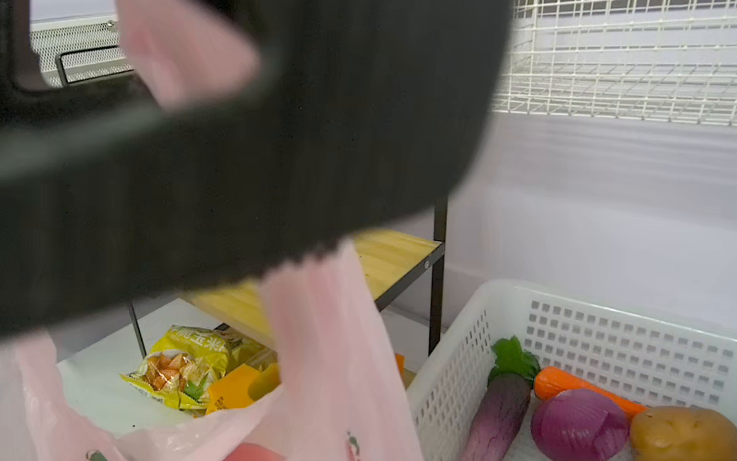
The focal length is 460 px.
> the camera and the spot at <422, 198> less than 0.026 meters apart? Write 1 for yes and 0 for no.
0
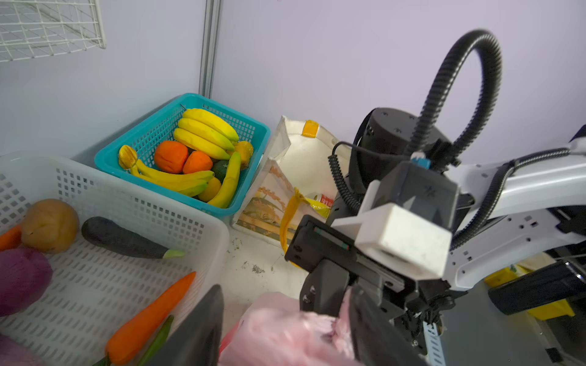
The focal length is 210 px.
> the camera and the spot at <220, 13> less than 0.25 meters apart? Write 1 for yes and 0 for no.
0
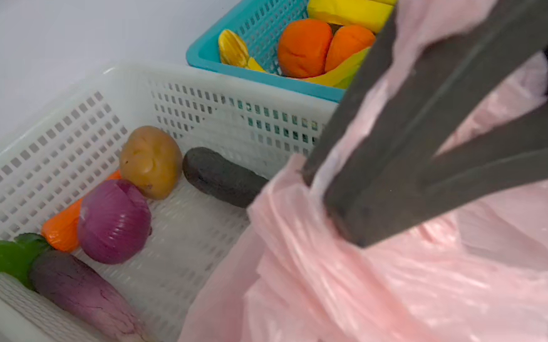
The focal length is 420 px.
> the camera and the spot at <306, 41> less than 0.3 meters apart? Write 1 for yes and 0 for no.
0
